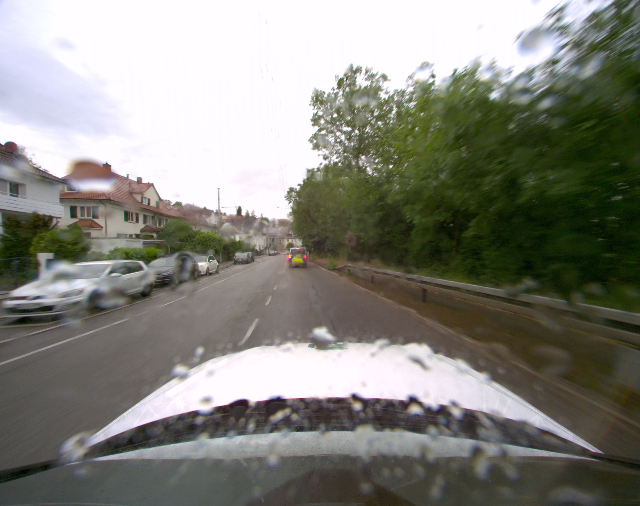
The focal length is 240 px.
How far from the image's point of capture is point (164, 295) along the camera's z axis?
9457 millimetres

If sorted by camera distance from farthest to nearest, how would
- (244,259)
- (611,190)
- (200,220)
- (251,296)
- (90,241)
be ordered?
1. (200,220)
2. (244,259)
3. (90,241)
4. (251,296)
5. (611,190)

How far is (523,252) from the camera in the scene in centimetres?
711

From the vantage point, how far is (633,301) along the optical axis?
4.27 meters

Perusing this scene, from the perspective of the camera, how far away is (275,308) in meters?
6.74

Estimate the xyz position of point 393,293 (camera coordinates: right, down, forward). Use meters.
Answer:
(2.14, 1.30, 7.48)

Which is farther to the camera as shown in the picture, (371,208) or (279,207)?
(279,207)

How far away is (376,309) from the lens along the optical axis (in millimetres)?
6188

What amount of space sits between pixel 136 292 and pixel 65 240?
5.11m

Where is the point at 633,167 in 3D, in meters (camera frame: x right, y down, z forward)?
(5.75, -1.54, 4.46)

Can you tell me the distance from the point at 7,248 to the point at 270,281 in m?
12.6

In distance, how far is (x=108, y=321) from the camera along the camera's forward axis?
5738 millimetres

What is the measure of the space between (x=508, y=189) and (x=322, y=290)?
6535 mm

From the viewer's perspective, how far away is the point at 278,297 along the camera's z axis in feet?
26.9

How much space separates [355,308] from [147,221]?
3740cm

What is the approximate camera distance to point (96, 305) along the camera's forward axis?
6.86 metres

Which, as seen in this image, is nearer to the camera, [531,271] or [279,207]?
[531,271]

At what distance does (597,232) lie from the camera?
6.86m

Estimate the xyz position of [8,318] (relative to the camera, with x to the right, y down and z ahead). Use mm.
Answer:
(-7622, 1594, 5768)

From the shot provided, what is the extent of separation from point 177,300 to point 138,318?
2398 mm

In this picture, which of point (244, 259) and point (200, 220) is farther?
point (200, 220)

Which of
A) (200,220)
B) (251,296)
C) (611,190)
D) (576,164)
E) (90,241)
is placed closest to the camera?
(576,164)

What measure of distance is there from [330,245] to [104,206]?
84.5 ft
